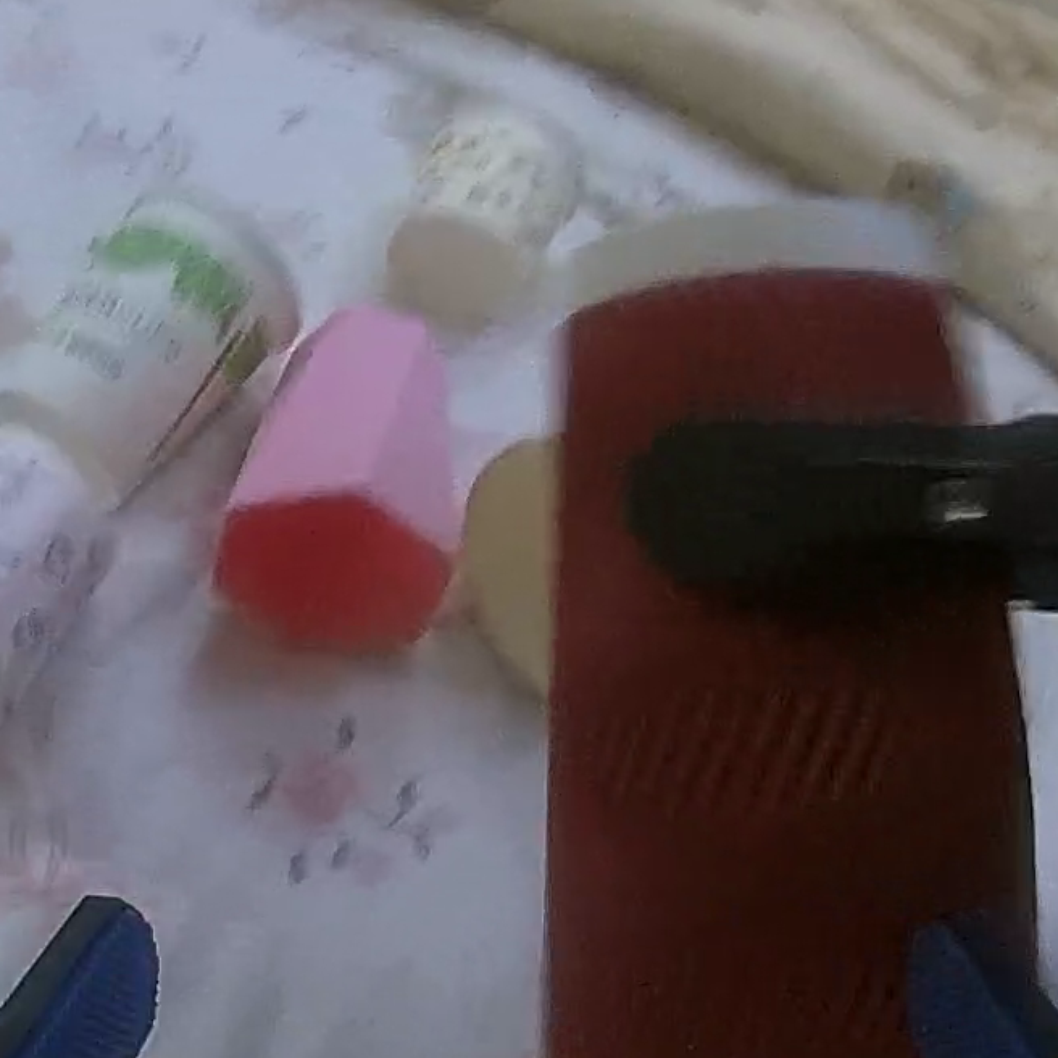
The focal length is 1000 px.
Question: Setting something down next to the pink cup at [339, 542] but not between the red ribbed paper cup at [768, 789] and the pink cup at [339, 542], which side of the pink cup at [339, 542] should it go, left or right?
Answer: left

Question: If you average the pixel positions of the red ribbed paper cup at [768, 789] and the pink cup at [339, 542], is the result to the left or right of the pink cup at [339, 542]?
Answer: right

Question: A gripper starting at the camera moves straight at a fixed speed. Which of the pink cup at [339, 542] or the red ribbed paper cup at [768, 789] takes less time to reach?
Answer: the red ribbed paper cup

